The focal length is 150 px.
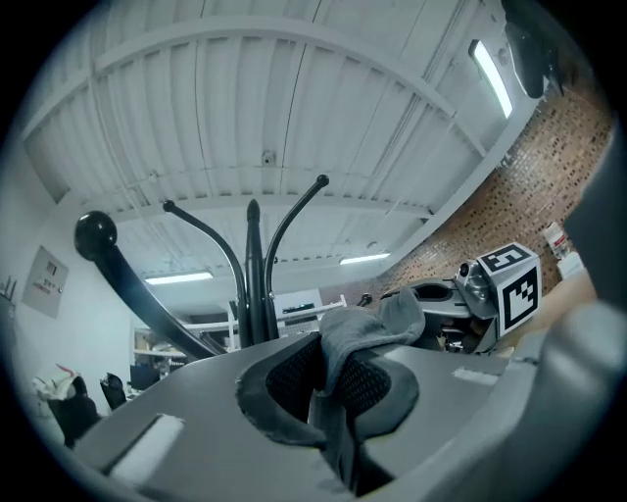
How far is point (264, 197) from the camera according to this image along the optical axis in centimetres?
151.3

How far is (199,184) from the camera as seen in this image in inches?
46.50

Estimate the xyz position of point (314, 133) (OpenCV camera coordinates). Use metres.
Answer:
(-0.031, -1.062, 1.116)

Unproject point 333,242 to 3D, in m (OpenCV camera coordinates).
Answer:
(0.284, -0.192, 2.758)

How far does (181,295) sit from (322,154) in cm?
376.6

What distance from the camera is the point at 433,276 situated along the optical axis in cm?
254.2

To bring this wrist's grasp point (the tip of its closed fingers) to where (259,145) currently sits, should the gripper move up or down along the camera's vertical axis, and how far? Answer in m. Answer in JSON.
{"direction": "up", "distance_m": 0.994}

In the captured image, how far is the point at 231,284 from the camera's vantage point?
2854mm

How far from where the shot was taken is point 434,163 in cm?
159.1

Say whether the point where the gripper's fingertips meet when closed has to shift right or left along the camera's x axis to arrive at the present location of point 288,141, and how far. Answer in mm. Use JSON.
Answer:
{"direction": "left", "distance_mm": 273}

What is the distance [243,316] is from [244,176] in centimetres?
153.7

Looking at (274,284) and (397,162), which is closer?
(397,162)

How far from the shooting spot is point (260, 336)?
6.47 inches

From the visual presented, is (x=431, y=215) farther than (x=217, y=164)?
Yes

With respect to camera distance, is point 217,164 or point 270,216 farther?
point 270,216

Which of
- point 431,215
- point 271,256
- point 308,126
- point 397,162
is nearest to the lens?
point 271,256

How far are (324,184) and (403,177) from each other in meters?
2.11

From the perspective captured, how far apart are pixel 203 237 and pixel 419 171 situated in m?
3.17

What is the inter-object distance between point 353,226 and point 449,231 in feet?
5.95

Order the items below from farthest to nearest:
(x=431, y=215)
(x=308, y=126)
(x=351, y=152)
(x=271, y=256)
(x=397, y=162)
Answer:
(x=431, y=215) → (x=397, y=162) → (x=351, y=152) → (x=308, y=126) → (x=271, y=256)

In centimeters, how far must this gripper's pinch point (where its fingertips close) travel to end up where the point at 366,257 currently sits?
274.5

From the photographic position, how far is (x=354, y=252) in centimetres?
332.6

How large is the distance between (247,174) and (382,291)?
164.92 inches

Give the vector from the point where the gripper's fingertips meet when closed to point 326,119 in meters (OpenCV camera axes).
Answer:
(0.063, -1.202, 0.909)

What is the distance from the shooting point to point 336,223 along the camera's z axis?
90.01 inches

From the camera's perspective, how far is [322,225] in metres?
2.26

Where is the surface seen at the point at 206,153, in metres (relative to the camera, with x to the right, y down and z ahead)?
(-0.981, -0.872, 0.972)
